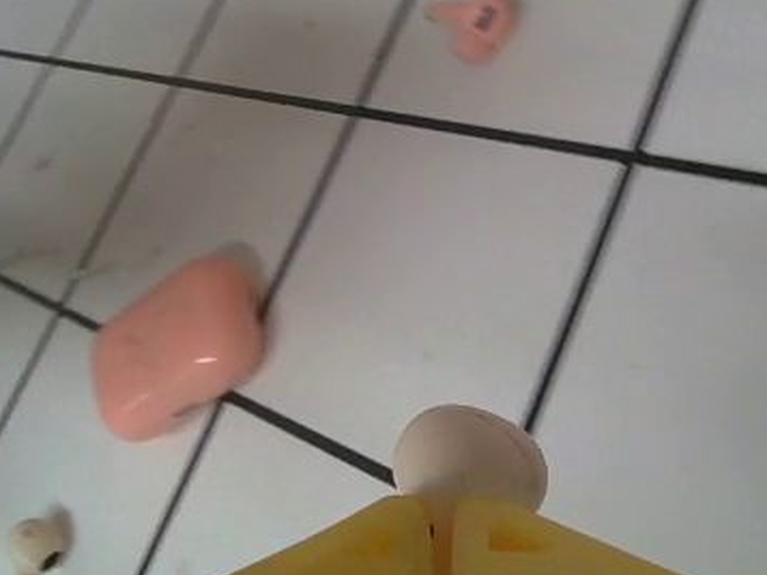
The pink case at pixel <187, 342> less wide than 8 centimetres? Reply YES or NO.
YES
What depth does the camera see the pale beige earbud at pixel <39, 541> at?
Looks like 26.5 centimetres.
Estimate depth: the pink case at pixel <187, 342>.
Approximately 25.1 centimetres.
